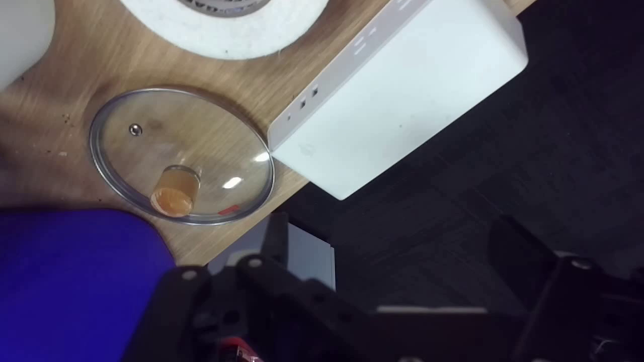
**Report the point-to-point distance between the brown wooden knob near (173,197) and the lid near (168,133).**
2.5 in

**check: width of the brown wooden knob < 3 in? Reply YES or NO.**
YES

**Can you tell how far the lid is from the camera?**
13.1 in

